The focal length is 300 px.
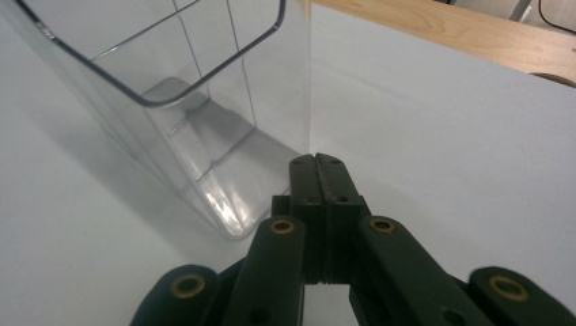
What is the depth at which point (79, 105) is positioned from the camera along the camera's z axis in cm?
19.9

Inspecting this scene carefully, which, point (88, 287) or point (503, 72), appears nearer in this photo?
point (88, 287)

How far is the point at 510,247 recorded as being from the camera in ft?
0.418

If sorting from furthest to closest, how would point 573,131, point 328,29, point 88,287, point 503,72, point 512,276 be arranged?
point 328,29 → point 503,72 → point 573,131 → point 88,287 → point 512,276

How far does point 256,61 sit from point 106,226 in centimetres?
11.7

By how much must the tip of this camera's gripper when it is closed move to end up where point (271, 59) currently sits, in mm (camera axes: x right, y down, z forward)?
(-14, -38, -22)

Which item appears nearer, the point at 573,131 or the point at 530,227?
the point at 530,227

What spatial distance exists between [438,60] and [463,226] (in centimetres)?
12.3

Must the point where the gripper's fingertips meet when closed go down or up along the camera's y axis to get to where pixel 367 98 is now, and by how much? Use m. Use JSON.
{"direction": "up", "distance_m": 0.047}

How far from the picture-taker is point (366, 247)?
0.066 m

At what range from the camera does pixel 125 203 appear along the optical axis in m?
0.152

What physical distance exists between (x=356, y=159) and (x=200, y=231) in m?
0.088

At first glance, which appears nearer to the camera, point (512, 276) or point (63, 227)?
point (512, 276)

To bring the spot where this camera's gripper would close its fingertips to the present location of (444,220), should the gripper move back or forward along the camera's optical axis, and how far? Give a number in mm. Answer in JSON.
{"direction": "forward", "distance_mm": 24}

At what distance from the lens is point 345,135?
0.169 meters

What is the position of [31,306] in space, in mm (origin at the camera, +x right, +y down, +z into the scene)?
(-109, 62, 126)

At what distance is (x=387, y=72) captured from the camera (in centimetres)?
19.8

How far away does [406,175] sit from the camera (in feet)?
0.496

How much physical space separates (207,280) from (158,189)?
0.368 feet

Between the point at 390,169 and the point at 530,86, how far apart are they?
0.376ft

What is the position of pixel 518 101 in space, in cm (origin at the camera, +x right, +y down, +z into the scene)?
(13.9, -3.7, 17.6)

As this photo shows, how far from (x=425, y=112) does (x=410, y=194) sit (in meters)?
0.060

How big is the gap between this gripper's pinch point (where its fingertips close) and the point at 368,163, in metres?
0.056

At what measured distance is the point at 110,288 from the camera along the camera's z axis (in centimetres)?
12.8

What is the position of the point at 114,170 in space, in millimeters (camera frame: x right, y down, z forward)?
(-97, 4, 165)

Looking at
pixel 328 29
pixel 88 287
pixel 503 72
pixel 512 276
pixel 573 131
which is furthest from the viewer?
pixel 328 29

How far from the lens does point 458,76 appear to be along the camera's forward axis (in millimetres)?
192
